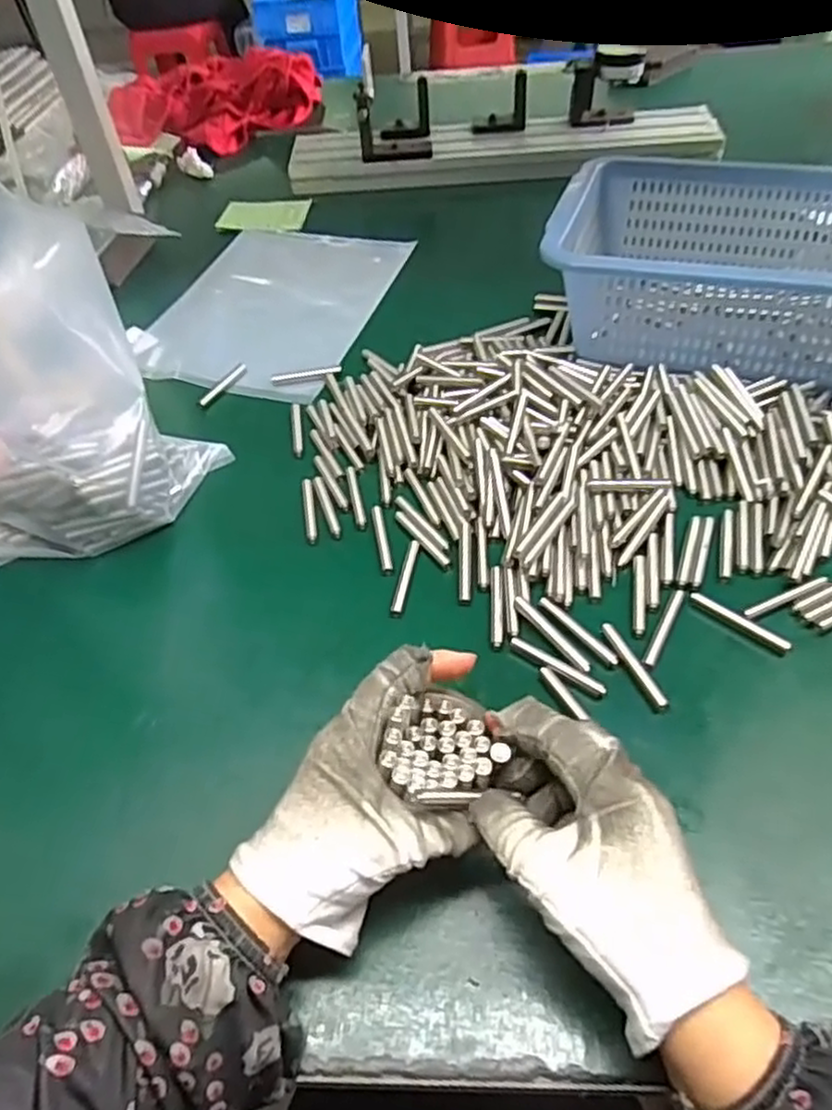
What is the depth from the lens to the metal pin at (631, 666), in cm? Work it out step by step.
Edges: (603, 624), (665, 710)
Real span across the view ≈ 5.8 cm
Span in pixels = √((665 − 603)² + (710 − 624)²) = 106 px
Focal length ≈ 730 px
Distance from the camera = focal length × real span / span in pixels = 730 × 5.8 / 106 = 39.9 cm
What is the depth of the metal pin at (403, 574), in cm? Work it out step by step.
Edges: (415, 540), (394, 617)
Real span across the view ≈ 4.9 cm
Span in pixels = √((415 − 394)² + (617 − 540)²) = 80 px
Distance from the camera = focal length × real span / span in pixels = 730 × 4.9 / 80 = 44.7 cm
